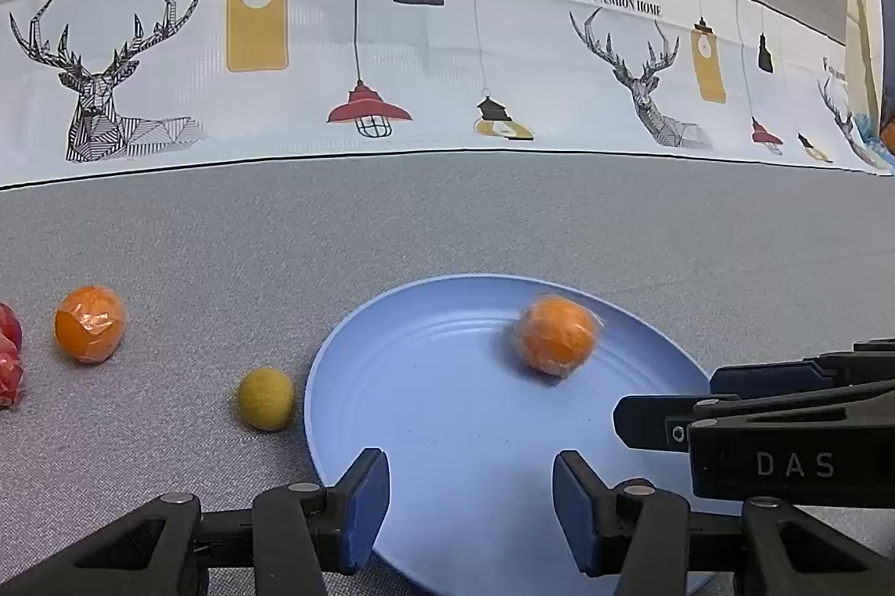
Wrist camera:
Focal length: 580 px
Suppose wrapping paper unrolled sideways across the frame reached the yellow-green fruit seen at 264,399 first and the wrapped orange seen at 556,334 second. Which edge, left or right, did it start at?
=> left
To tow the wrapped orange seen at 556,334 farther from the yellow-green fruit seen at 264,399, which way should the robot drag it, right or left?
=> right
